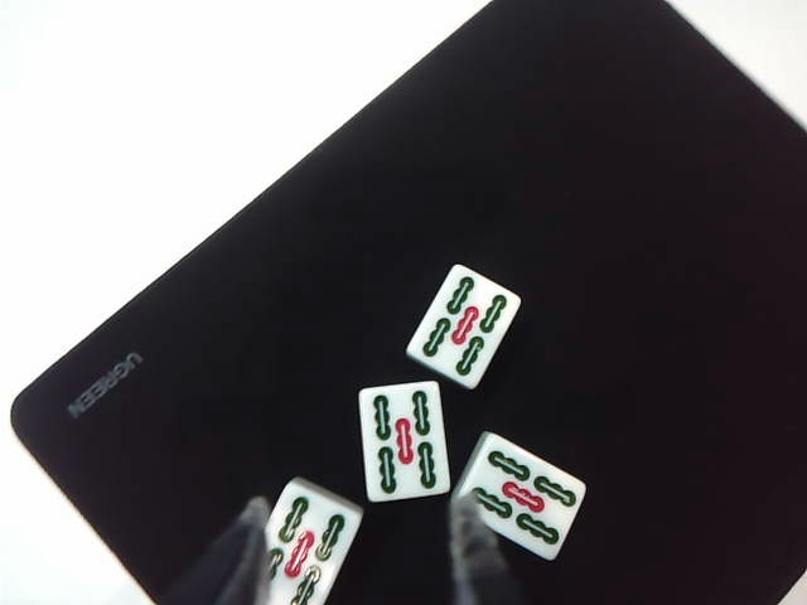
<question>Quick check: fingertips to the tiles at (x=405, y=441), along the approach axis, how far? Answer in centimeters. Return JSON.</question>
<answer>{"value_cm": 11.2}</answer>
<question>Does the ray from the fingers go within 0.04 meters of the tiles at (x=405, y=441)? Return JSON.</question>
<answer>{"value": false}</answer>
